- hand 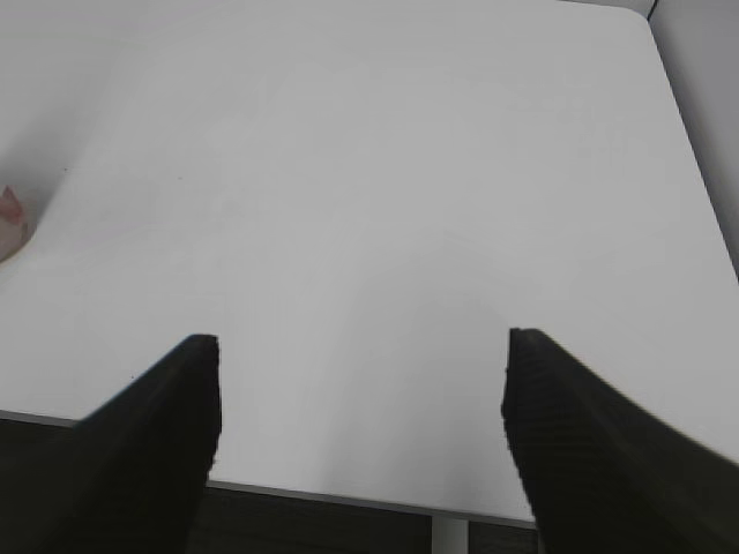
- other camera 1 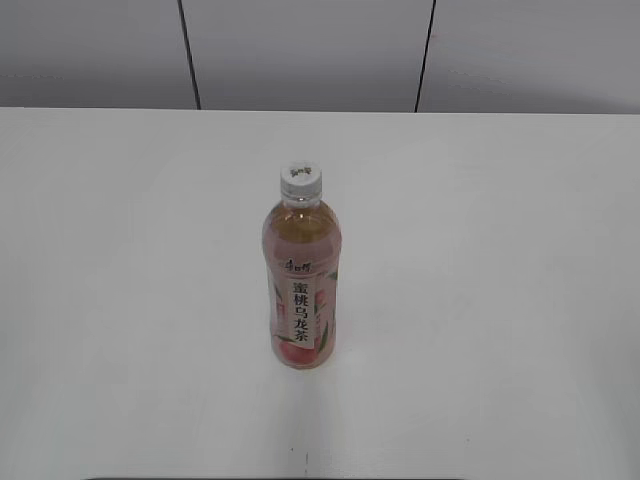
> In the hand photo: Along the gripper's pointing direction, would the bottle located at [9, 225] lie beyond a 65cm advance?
No.
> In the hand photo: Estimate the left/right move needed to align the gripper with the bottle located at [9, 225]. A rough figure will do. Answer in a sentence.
The horizontal offset in the image from the tool tip to the bottle located at [9, 225] is 24cm left.
